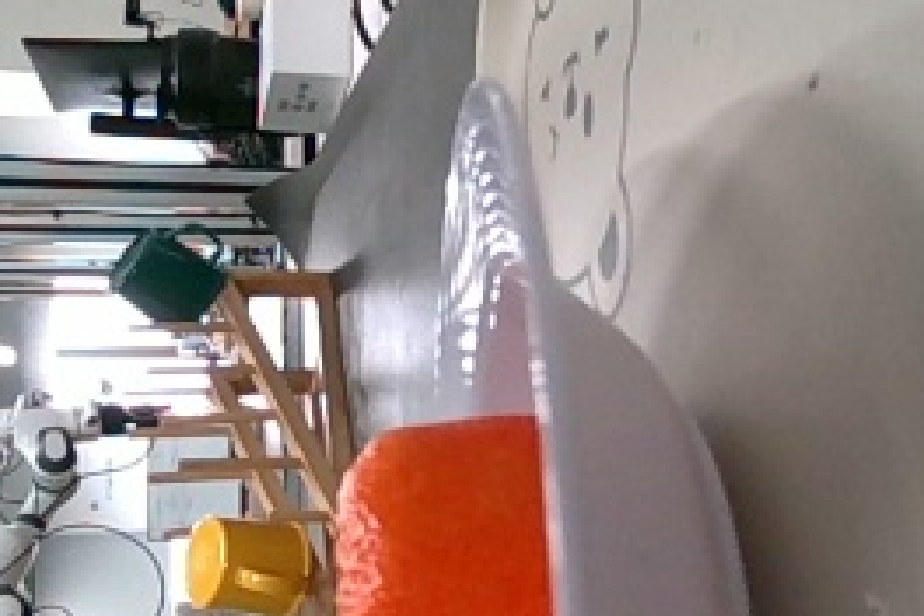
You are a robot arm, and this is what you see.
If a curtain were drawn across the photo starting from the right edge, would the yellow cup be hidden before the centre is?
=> No.
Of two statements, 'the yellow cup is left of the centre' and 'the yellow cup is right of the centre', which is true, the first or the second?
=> The first.
